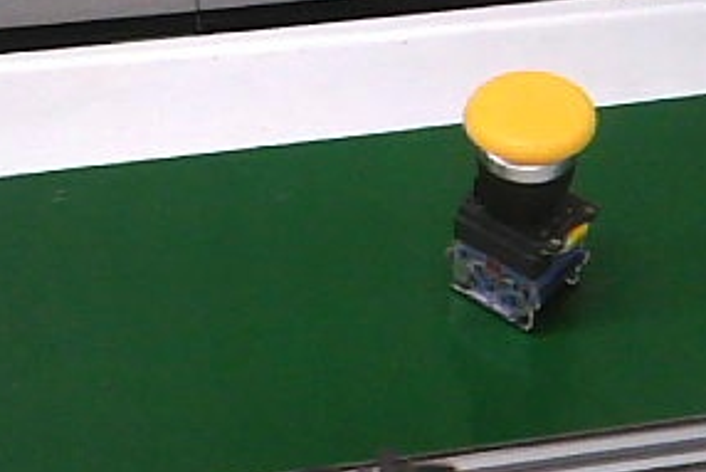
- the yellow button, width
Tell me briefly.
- Maybe 3.5 centimeters.
